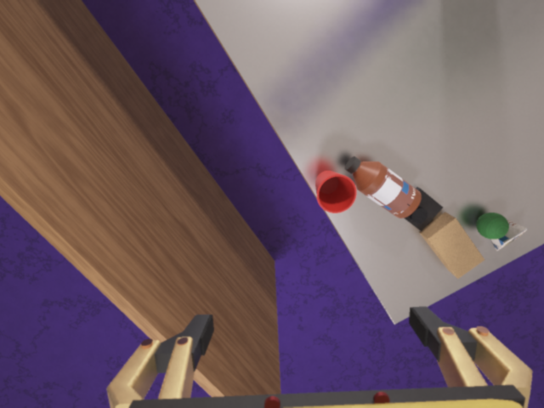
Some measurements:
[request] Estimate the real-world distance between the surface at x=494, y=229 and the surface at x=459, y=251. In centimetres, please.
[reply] 7.8
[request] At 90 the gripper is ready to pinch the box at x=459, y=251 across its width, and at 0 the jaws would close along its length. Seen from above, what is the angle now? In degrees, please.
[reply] 51
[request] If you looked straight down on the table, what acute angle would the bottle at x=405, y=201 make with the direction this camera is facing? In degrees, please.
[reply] 55
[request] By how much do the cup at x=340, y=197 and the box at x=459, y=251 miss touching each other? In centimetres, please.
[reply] 20.5
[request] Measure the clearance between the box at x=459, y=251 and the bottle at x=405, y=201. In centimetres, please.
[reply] 8.5
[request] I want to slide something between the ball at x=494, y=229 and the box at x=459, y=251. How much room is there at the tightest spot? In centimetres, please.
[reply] 2.5
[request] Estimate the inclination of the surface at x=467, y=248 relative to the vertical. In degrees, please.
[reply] 90
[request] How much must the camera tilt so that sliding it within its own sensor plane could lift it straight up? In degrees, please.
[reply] 72
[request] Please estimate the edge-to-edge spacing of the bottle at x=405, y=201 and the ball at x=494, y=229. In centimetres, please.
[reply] 16.6
